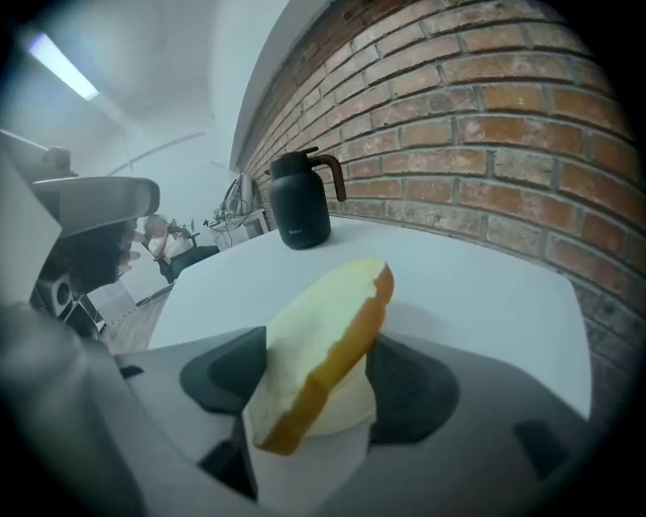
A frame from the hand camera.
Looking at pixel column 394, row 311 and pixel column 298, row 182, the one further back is pixel column 298, row 182.
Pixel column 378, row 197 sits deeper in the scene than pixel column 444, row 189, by 0.15 meters.
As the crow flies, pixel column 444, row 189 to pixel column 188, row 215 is 2.60 meters.
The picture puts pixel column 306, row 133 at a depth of 0.51 meters.
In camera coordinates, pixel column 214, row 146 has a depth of 1.64 meters.
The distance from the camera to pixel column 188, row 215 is 1.72 meters.
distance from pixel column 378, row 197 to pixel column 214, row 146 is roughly 2.51 meters
